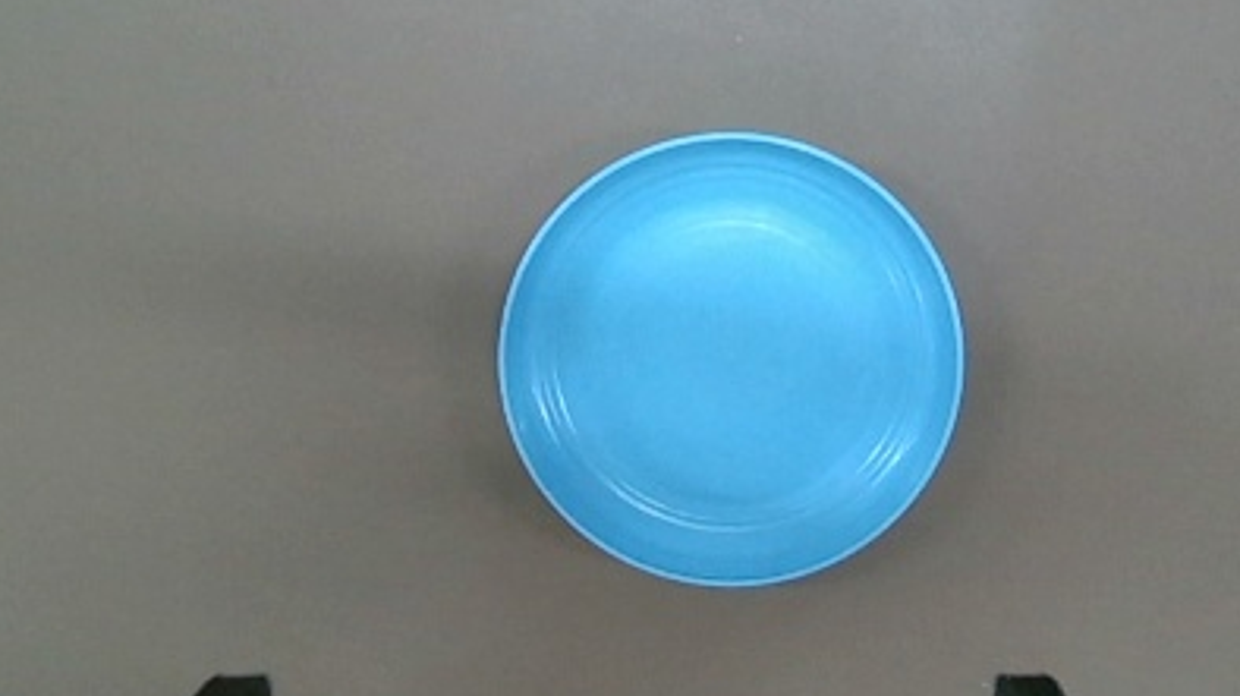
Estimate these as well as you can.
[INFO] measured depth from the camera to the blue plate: 54 centimetres
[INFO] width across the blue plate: 20 centimetres
